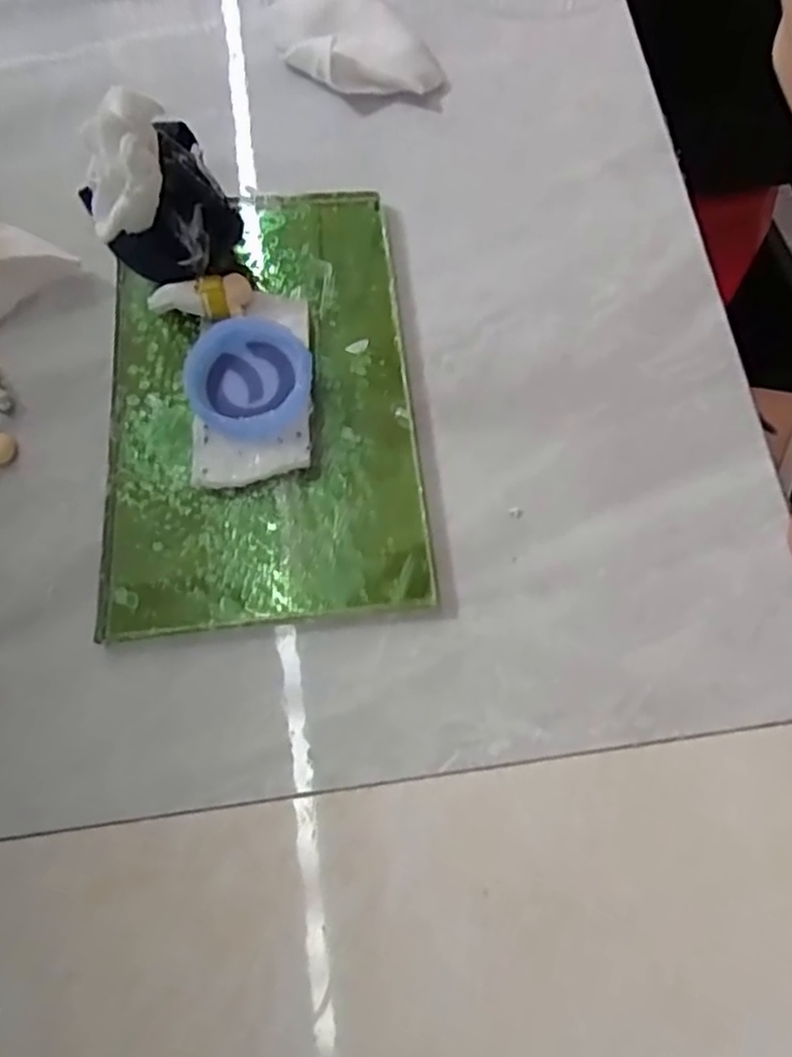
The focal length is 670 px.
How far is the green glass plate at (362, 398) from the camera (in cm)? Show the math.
Edge pixels: (264, 197), (264, 624)
Physical size ~ 9.6 cm
Apparent size = 624 - 197 = 427 px
Depth = focal length * physical size / apparent size = 670 * 9.6 / 427 = 15.1 cm
